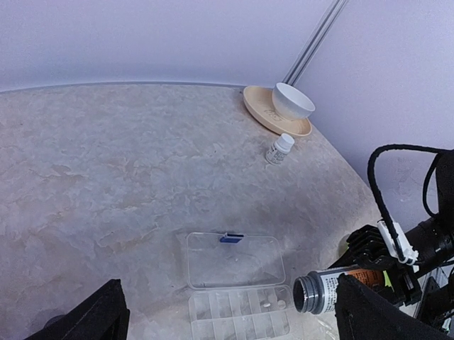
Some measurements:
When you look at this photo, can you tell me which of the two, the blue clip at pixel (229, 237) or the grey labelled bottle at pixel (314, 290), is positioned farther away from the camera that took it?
blue clip
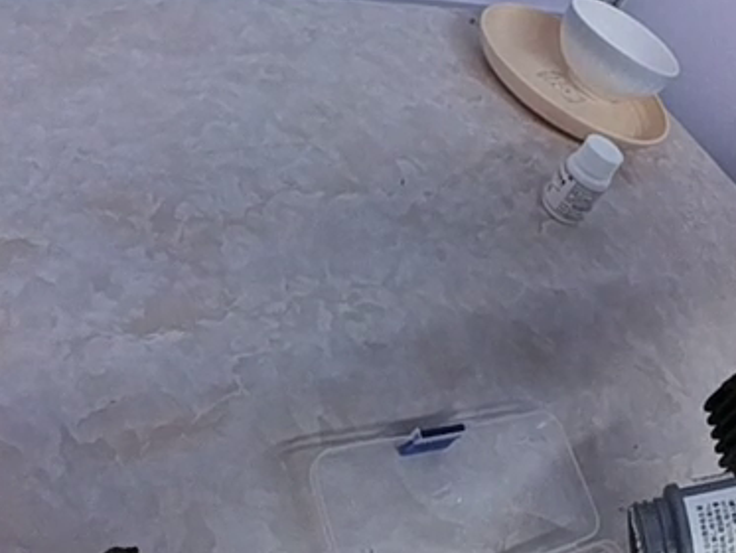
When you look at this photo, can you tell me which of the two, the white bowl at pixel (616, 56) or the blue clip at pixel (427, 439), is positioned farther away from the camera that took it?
white bowl
